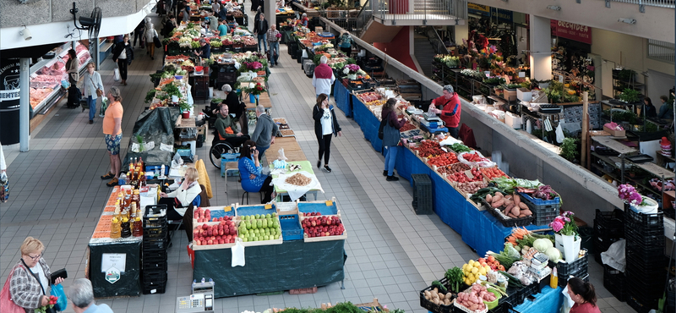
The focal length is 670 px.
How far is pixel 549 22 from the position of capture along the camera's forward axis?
19.3 meters

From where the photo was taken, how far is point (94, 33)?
37.5ft

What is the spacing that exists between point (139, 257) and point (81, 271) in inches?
52.1

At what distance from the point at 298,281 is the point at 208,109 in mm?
9374

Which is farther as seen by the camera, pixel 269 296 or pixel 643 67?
pixel 643 67

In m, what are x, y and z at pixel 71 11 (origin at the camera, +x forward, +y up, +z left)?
(10.92, 2.36, 4.35)

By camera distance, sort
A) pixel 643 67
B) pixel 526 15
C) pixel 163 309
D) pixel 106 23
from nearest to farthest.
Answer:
pixel 163 309
pixel 106 23
pixel 643 67
pixel 526 15

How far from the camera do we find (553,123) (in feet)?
47.2

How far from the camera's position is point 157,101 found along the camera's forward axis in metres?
14.8

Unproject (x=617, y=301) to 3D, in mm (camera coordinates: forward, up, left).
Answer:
(8500, -1840, -3546)

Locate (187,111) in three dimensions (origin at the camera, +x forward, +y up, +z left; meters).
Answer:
(14.77, 1.00, 3.33)

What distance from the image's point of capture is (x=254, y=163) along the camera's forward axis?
11367 mm

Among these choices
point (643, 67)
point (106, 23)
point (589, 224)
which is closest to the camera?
point (589, 224)

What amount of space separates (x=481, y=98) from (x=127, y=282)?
12.2 m

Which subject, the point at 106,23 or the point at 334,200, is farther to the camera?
the point at 106,23

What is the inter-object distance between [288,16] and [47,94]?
66.1ft

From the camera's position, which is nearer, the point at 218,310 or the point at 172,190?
the point at 218,310

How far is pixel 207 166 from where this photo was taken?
14.3 metres

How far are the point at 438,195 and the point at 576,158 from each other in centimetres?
328

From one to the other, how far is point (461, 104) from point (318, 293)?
7618 millimetres

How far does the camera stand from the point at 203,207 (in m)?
9.65

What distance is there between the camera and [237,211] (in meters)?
9.59

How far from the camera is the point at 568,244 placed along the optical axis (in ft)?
25.2
